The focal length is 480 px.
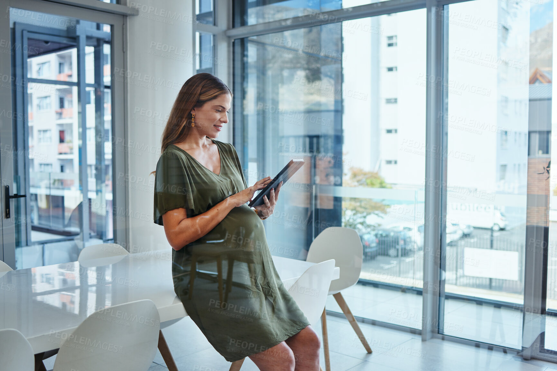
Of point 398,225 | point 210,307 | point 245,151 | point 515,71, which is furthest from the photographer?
point 245,151

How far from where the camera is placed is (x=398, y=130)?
3.36m

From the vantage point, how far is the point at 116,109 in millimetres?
3791

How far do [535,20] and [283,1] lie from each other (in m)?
1.92

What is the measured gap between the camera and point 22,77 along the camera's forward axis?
329 cm

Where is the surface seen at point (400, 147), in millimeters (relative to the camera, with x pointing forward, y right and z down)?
(3352, 848, -267)

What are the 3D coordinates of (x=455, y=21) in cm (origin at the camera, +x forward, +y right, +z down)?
(309, 114, -106)

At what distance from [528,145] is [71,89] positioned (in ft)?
10.3

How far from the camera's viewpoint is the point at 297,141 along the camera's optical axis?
12.7 ft

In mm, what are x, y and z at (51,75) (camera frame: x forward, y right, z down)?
(3451, -1630, -790)

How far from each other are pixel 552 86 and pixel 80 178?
3240mm

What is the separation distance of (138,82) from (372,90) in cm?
181

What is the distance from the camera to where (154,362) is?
2873mm

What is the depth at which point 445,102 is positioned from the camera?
10.3 feet

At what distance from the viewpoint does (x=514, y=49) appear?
2.87 metres

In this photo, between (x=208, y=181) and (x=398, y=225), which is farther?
(x=398, y=225)

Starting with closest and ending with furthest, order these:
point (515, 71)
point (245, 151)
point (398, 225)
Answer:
point (515, 71) → point (398, 225) → point (245, 151)

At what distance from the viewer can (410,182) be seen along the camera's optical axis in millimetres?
3311

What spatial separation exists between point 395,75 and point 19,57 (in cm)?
258

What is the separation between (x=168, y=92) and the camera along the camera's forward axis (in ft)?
12.8

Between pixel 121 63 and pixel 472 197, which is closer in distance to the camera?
pixel 472 197

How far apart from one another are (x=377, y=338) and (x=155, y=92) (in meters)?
2.50

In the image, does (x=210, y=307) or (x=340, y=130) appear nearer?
(x=210, y=307)
